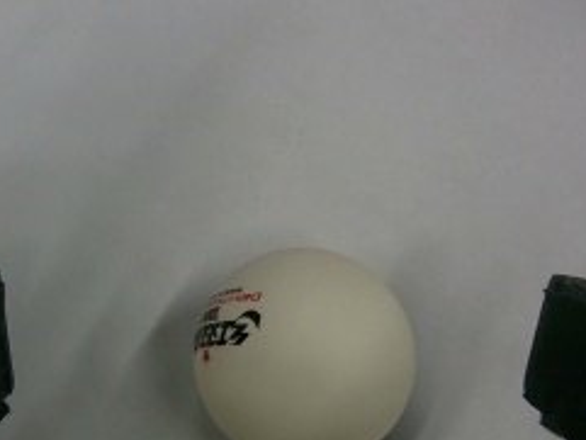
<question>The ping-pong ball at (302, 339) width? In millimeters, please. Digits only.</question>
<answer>38</answer>
